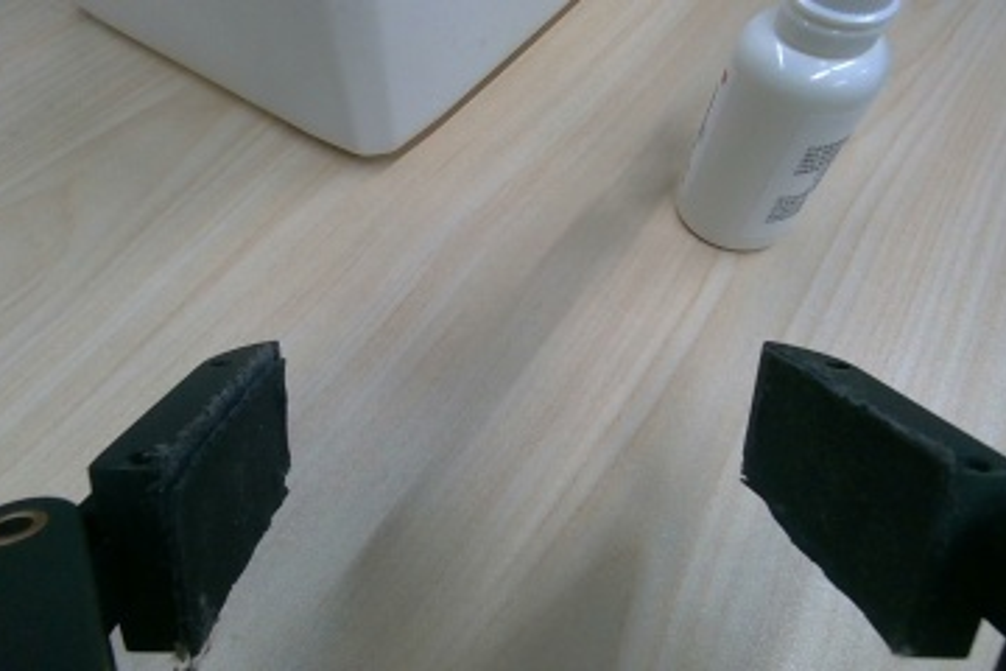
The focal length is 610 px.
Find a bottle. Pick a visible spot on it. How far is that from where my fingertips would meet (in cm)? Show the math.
Where the fingertips would meet: at (515, 376), depth ≈ 11.4 cm
Bottle: at (778, 127), depth ≈ 12.8 cm
Forward = object depth - fingertip depth = 12.8 - 11.4 = 1.4 cm
Right of the fingertips ≈ 5.7 cm
Down from the fingertips ≈ -5.2 cm
Distance = sqrt(forward^2 + right^2 + down^2) = sqrt(1.4^2 + 5.7^2 + (-5.2)^2) = 7.8 cm
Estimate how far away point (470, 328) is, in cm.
15.3
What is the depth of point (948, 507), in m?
0.063
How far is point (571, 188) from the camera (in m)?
0.176
